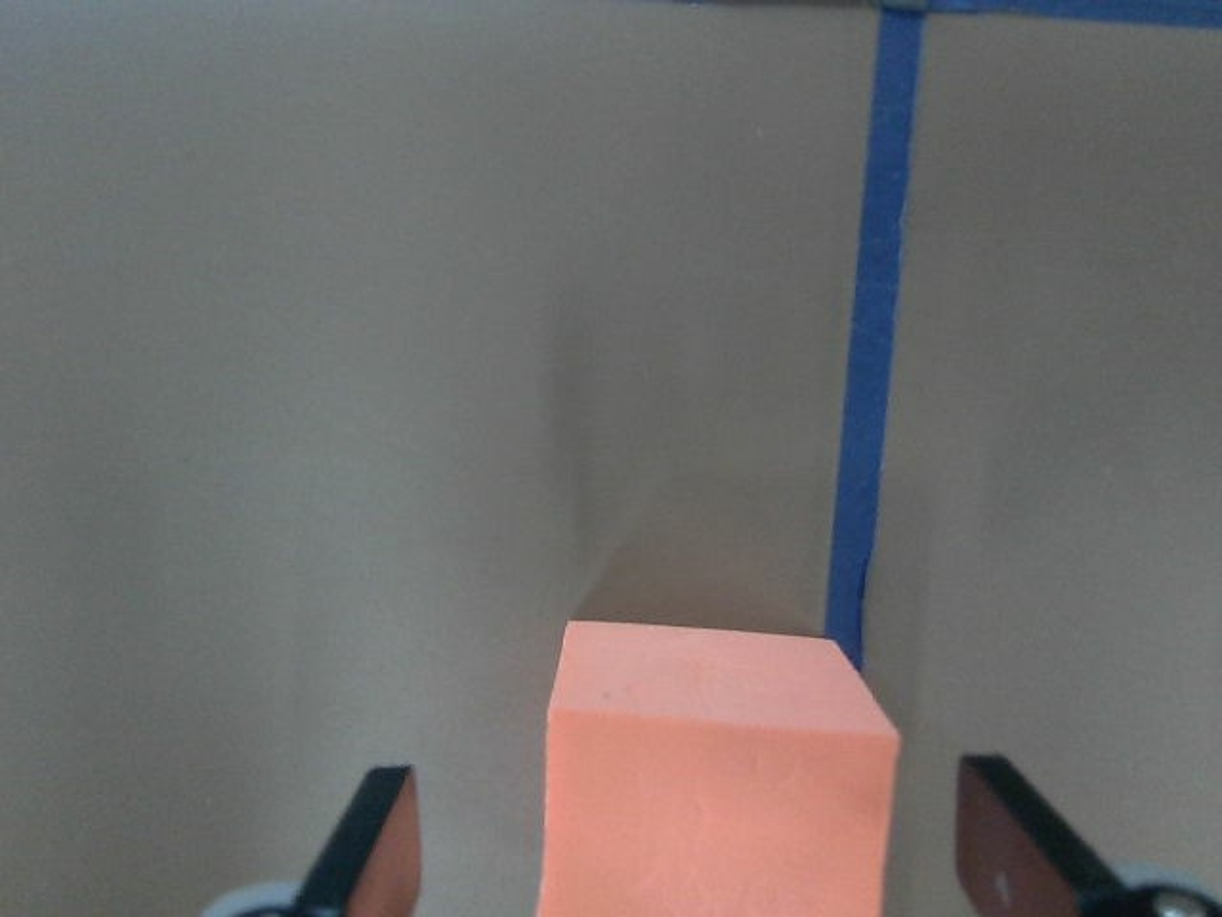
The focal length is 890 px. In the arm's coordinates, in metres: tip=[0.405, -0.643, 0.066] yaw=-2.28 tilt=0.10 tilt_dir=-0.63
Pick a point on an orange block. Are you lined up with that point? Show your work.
Orange block: at (722, 759)
Spot straight below the gripper: (680, 781)
Offset right in the image ≈ 0.006 m
Offset up in the image ≈ 0.007 m
Image right, in the arm's axes = (cos(yaw), sin(yaw)) = (cos(-2.28), sin(-2.28)) = (-0.651, -0.759)
Image up, in the arm's axes = (-sin(yaw), cos(yaw)) = (0.759, -0.651)
Move = offset right · image right + offset up · image up = 0.006 · (-0.651, -0.759) + 0.007 · (0.759, -0.651) = (0.001, -0.009) m
Target = tip + move = (0.405, -0.643) + (0.001, -0.009) = (0.406, -0.652) m
Length of the move = √(0.001² + (-0.009)²) = 0.009 m
Lined up (within 0.02 m)? 0.009 < 0.02, so yes
